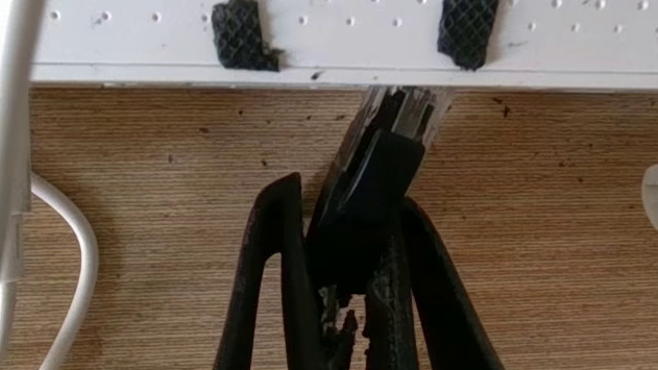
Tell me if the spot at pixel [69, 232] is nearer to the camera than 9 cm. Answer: No
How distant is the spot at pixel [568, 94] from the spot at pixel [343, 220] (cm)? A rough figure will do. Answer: Approximately 6 cm
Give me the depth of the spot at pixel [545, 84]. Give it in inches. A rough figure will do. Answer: Approximately 4 in
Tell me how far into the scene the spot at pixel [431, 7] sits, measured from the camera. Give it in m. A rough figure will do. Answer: Approximately 0.09 m
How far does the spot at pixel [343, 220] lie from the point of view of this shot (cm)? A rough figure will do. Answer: Approximately 11 cm
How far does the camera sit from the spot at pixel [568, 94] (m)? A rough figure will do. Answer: Approximately 0.14 m
